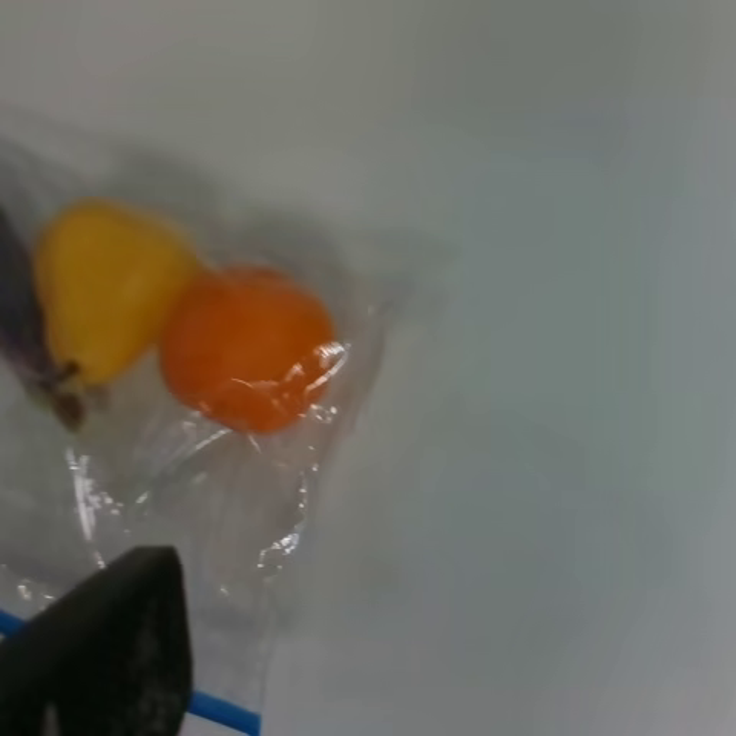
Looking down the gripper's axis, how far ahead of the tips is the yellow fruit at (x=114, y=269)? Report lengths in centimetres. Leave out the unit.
31.2

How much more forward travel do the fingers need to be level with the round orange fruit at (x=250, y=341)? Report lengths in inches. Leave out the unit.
11.5

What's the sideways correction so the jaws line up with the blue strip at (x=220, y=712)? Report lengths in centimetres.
left by 12.2

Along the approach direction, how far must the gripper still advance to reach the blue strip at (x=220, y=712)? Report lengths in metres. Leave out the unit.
0.225

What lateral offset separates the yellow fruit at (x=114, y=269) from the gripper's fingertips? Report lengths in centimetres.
left by 17.3

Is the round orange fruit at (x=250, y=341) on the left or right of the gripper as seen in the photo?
left

